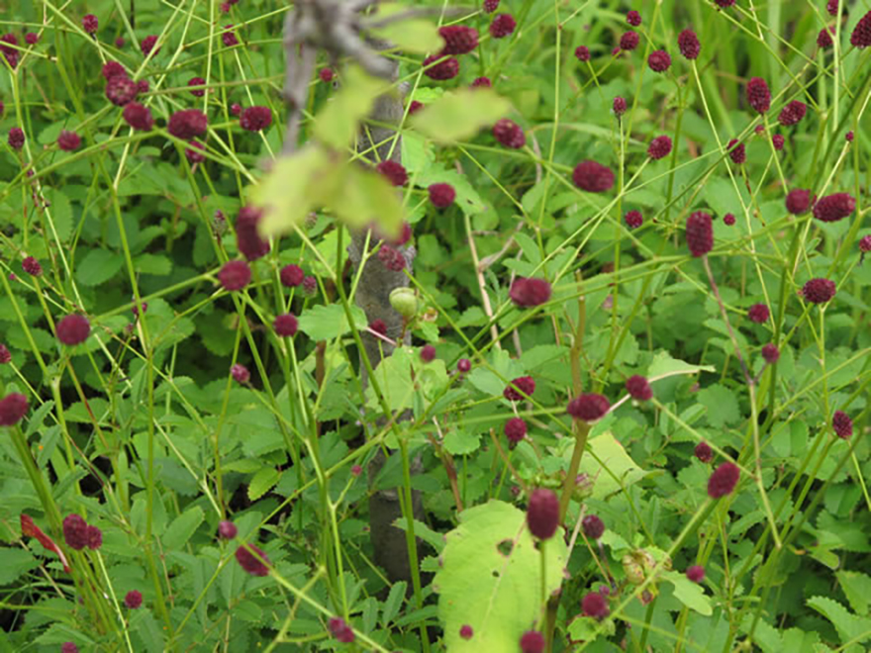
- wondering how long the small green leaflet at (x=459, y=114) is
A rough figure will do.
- 3 cm
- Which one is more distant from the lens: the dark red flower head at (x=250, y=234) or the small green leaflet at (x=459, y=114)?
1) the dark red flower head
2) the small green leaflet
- 1) the dark red flower head
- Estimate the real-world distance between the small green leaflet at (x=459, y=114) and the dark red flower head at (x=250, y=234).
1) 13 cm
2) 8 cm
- 1) 13 cm
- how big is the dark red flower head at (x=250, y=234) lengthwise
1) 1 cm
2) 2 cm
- 2) 2 cm
